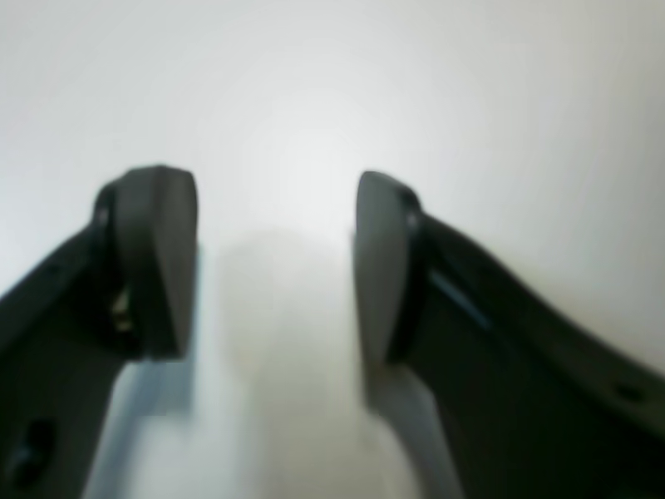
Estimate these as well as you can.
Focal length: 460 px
less depth (the surface at 282,128 vs the surface at 158,476): surface at 158,476
the surface at 460,416/the surface at 519,252 farther from lens: surface at 519,252
real distance the surface at 158,476 to the surface at 233,108 (centimetres): 10.1
the surface at 282,128 / the surface at 460,416 distance (centimetres): 8.9
